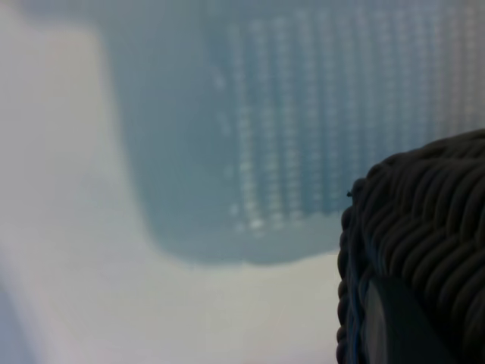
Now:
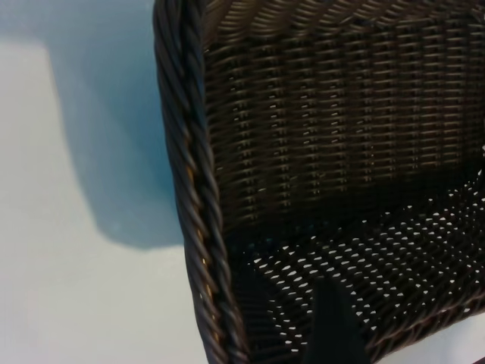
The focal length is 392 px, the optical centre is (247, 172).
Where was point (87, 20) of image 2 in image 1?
out of view
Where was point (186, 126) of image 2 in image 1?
moved
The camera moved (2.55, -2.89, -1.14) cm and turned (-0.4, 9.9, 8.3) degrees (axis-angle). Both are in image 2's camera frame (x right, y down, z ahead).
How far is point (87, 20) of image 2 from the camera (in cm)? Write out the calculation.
Same point in image 1: out of view, so can't triangulate
Depth by eye ≈ 12.2 cm
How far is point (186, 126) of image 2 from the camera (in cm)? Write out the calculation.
Same point in image 1: it moved, so can't triangulate
Depth by eye ≈ 9.6 cm
